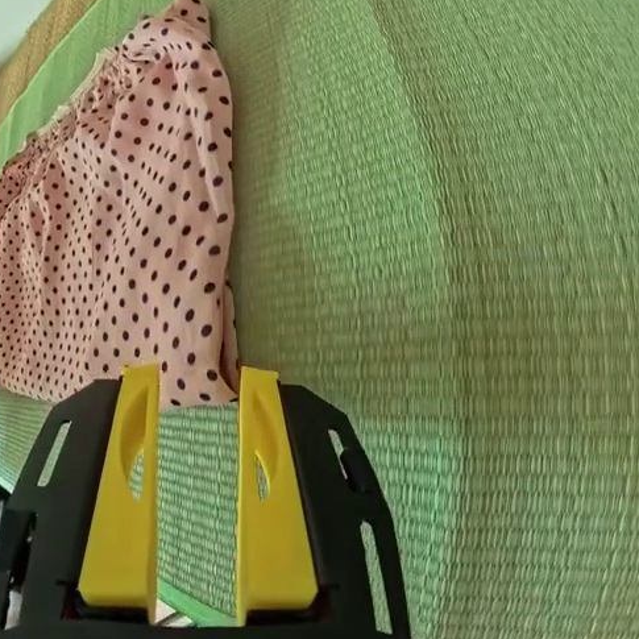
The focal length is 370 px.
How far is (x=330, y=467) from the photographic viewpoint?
0.084 metres

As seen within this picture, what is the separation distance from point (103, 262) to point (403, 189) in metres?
0.214

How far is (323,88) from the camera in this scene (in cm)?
19.2

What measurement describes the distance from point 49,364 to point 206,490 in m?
0.216

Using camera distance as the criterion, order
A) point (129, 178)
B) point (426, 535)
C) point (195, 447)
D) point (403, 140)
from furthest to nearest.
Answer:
point (129, 178) → point (195, 447) → point (403, 140) → point (426, 535)

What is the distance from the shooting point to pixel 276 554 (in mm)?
61

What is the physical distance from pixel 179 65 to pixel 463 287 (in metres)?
0.229

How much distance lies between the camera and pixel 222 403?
0.608 ft

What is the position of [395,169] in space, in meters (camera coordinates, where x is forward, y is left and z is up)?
(0.168, -0.038, 0.069)

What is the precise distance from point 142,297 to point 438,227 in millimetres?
171

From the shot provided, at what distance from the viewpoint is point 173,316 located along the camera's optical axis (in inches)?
7.82

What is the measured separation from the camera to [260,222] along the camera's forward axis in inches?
8.00

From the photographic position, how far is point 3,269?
345mm

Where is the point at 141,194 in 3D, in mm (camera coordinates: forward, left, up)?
(228, 116, 90)

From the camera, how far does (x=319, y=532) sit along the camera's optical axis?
6.7 cm

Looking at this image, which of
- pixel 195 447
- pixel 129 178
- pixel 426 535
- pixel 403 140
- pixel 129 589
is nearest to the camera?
pixel 129 589

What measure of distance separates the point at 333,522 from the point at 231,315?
145mm

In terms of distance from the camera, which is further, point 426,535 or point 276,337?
point 276,337

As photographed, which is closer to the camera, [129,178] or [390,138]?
[390,138]

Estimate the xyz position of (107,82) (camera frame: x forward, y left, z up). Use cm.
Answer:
(27.2, 17.5, 23.3)

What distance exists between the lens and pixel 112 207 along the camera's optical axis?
0.250m

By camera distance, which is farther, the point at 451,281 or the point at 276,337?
the point at 276,337

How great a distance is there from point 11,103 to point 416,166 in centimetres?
81.1
